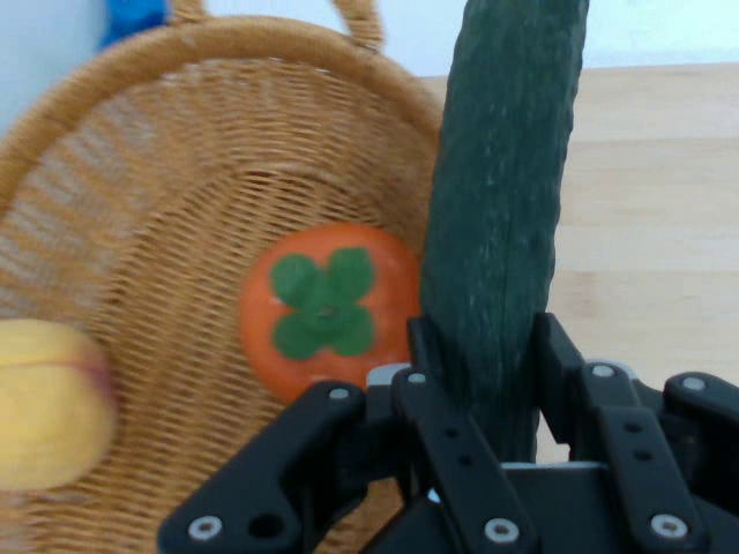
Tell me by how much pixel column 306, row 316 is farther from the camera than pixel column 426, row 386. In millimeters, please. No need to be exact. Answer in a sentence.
The gap is 143 mm.
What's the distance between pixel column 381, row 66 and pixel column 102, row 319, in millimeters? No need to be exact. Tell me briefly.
approx 192 mm
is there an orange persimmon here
yes
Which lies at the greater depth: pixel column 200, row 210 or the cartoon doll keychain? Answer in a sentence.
I can't find the cartoon doll keychain in this picture.
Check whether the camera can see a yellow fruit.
yes
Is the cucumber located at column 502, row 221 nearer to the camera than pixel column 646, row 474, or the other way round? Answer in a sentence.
It's pixel column 646, row 474.
